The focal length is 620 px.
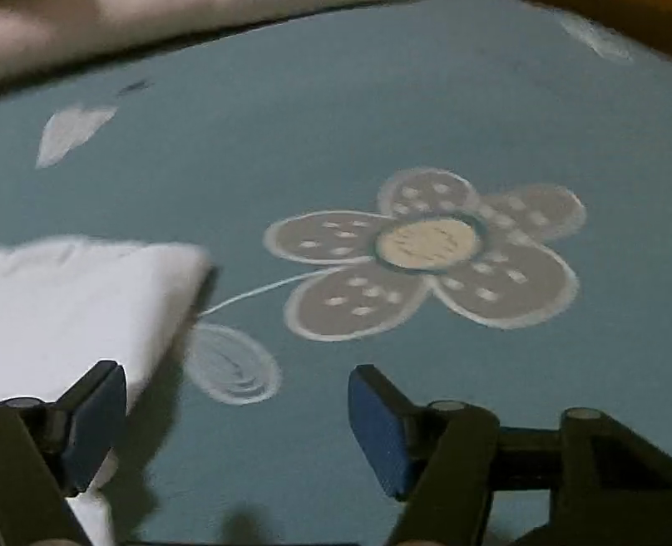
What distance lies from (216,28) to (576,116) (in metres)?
0.51

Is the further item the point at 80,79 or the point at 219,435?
the point at 80,79

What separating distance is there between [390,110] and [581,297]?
9.69 inches

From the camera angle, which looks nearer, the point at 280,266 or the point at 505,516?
the point at 505,516

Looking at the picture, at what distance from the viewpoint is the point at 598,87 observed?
1.440ft

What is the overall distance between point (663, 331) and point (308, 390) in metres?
0.15

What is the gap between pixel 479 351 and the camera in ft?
0.78

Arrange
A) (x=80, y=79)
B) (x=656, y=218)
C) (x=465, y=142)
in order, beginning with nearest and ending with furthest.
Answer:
(x=656, y=218) < (x=465, y=142) < (x=80, y=79)

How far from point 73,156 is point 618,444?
471 mm

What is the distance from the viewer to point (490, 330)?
247 millimetres

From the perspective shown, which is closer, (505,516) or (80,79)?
(505,516)

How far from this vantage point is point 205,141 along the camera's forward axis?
44.8 cm

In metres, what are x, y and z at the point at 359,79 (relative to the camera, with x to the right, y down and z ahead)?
(0.023, -0.167, 0.520)

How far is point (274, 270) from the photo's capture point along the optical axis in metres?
0.30

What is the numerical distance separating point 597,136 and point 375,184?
0.15m

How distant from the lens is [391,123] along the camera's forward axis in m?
0.43

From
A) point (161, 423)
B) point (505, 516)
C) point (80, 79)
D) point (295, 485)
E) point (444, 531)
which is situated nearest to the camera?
point (444, 531)

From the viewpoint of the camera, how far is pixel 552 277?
268mm

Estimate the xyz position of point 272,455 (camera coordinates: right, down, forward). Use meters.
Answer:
(-0.021, 0.064, 0.209)

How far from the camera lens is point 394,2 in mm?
741

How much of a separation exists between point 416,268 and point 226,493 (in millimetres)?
142

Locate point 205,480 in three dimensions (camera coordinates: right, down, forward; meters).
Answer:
(-0.043, 0.072, 0.202)

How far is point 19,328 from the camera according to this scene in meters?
0.27
